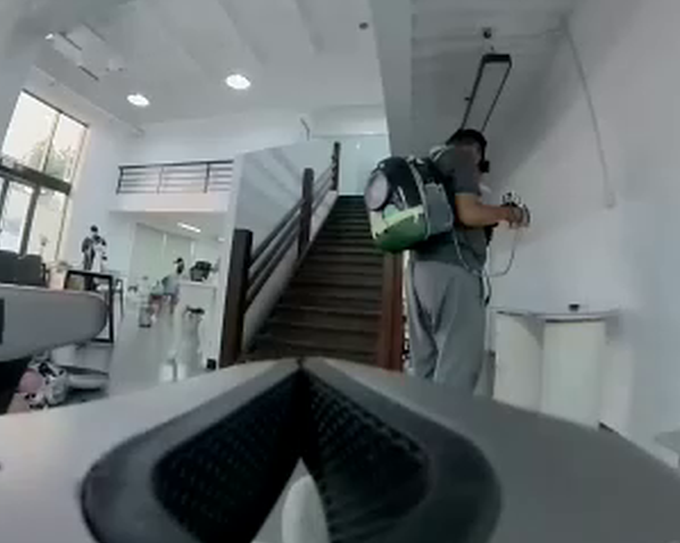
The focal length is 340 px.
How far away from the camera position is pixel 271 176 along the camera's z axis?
3.70 m

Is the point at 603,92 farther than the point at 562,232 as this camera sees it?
No

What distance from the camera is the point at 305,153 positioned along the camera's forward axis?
4879mm

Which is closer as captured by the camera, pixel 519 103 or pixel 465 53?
pixel 465 53

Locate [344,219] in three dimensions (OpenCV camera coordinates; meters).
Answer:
(0.084, -0.854, 5.606)

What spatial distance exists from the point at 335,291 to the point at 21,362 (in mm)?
3823

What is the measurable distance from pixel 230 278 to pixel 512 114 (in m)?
3.01

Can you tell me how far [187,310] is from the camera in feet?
9.87

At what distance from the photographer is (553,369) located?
1405 mm

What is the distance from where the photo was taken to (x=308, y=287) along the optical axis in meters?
4.05

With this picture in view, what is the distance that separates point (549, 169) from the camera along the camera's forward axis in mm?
2347

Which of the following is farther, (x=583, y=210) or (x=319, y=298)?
(x=319, y=298)

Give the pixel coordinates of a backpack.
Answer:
(408,207)

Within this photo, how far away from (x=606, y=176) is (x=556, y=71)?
3.067 feet

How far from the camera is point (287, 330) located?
342.8 centimetres

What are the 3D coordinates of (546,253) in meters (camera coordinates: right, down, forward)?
(1.611, -0.089, 2.517)

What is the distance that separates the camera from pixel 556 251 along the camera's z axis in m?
2.35

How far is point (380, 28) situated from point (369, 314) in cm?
263.2
